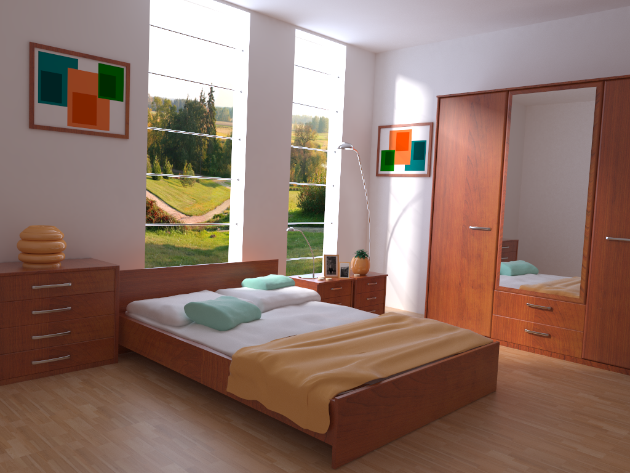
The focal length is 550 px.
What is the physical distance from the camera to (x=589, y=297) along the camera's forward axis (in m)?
3.82

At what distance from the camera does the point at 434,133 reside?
518 centimetres

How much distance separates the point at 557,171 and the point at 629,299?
1.00 metres

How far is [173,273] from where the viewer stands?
3857 millimetres

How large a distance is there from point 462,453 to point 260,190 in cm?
288

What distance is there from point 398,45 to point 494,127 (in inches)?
61.6

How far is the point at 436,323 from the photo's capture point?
339 centimetres

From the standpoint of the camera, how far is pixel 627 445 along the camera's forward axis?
2.57 meters

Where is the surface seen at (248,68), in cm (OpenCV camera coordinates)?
(-55, -138, 449)

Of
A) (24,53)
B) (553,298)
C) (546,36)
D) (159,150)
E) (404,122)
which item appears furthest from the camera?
(159,150)

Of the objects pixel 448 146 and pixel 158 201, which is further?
pixel 158 201

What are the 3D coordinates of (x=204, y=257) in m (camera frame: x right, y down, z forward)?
(-1.35, 0.26, 6.69)

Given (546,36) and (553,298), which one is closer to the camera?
(553,298)

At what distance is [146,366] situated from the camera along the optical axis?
134 inches

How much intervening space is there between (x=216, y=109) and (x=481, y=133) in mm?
3459

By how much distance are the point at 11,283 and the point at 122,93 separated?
1.49 metres

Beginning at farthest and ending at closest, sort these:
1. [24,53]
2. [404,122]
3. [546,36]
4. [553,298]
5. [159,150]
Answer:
[159,150] > [404,122] > [546,36] > [553,298] > [24,53]

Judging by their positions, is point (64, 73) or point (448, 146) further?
point (448, 146)

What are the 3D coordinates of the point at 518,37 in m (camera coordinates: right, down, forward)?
(1.72, -1.67, 4.59)

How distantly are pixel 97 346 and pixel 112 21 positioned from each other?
2134 millimetres

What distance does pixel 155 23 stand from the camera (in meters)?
6.08

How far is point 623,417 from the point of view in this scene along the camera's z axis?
2.91 metres

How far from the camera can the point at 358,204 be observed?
18.5ft
